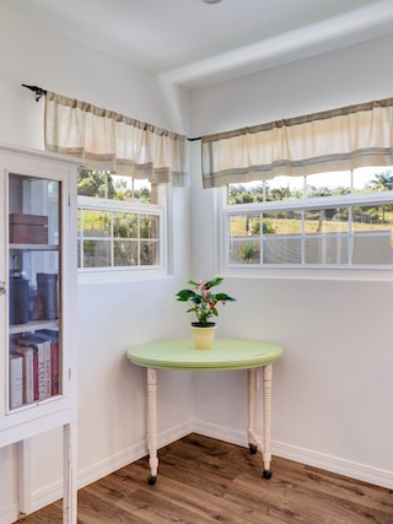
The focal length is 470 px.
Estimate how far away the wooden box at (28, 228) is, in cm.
194.0
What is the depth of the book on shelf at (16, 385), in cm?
188.5
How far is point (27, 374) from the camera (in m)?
1.939
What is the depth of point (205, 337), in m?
2.773
